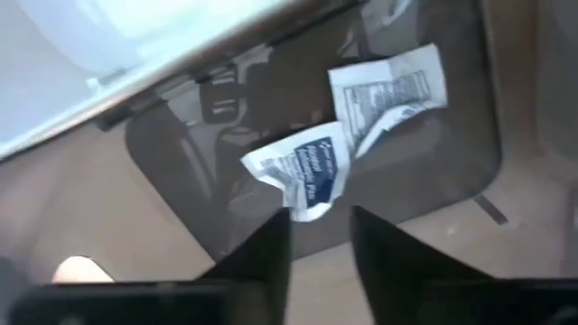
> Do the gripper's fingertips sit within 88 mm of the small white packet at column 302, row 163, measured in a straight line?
Yes.
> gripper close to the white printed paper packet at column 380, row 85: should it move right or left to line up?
Right.
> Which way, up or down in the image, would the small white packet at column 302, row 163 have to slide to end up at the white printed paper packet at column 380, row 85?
Up.
